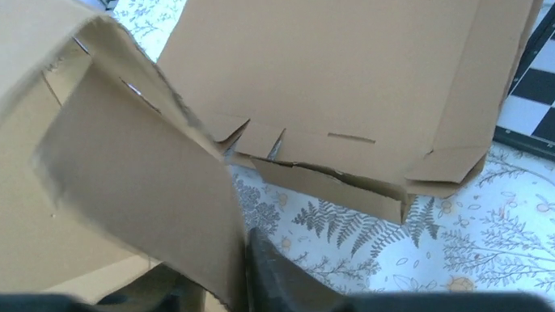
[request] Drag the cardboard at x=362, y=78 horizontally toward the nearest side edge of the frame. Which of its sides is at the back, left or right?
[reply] Left
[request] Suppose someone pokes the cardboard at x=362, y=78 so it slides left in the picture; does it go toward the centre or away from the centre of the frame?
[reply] Toward the centre
